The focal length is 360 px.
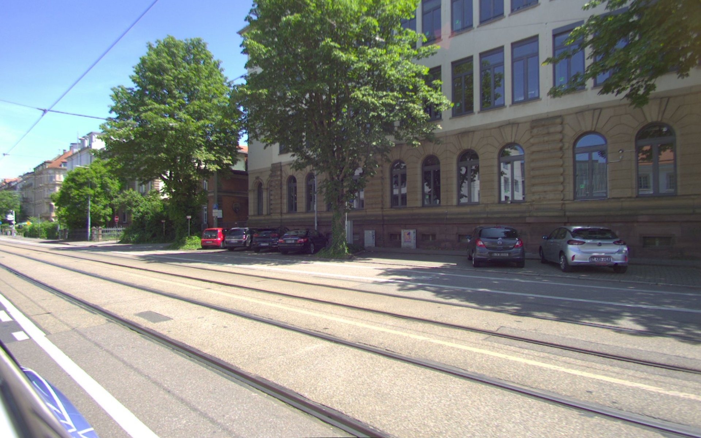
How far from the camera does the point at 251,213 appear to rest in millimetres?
33627

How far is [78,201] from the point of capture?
4309cm

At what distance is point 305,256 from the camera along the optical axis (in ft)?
70.5

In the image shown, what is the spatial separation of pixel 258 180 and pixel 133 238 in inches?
550

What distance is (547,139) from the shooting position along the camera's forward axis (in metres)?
16.9

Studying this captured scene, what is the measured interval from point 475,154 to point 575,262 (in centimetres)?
940

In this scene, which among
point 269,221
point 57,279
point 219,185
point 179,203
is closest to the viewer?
point 57,279

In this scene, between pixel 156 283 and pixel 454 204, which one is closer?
pixel 156 283

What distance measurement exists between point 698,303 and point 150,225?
3809cm

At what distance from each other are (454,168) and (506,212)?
12.1ft

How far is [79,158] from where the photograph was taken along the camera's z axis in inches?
2705

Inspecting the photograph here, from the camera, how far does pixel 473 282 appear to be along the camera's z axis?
10515mm

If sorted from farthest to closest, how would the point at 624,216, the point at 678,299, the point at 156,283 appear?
1. the point at 624,216
2. the point at 156,283
3. the point at 678,299

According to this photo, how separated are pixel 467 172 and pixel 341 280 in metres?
14.0

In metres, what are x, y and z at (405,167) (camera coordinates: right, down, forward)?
(4.00, -3.24, 24.29)

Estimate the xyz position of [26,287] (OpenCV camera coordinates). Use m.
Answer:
(-8.93, 1.89, 10.19)

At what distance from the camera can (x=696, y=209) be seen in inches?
538

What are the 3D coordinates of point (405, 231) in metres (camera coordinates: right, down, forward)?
(3.58, 0.81, 21.80)

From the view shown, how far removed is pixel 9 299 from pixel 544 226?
19048 millimetres

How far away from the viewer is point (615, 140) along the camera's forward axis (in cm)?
1540

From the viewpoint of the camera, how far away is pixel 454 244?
19.7m

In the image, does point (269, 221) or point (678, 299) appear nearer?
point (678, 299)

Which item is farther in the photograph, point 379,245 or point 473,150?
point 379,245
